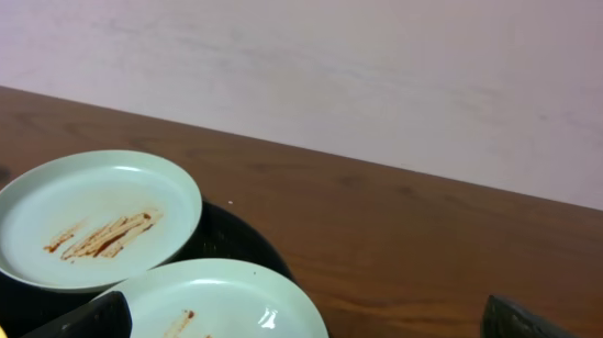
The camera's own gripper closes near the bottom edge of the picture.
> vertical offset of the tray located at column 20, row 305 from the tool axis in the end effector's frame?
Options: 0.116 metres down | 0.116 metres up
0.116 metres down
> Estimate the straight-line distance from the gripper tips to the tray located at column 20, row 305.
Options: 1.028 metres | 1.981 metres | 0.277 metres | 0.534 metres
0.277 metres
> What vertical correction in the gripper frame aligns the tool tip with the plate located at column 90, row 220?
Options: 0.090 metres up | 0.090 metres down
0.090 metres down
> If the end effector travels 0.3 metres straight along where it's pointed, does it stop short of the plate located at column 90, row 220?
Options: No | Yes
No
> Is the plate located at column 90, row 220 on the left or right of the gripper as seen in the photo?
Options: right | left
left
